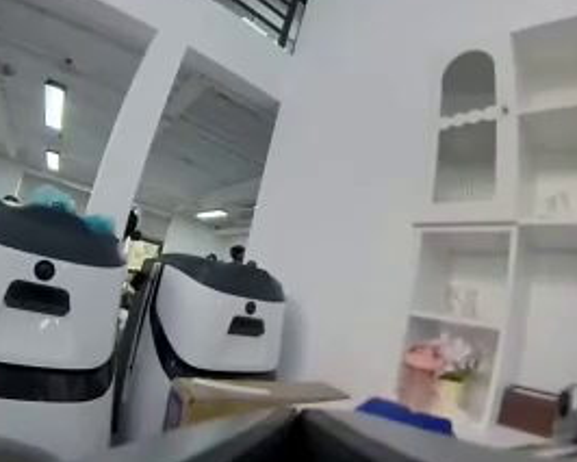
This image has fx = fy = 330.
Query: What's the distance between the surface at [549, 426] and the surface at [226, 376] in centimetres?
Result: About 104.0 cm.
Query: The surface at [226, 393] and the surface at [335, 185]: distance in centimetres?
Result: About 110.8 cm.
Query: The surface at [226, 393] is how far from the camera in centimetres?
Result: I'd estimate 84.0 cm.
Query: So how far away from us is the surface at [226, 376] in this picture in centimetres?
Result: It's roughly 115.3 cm from the lens.
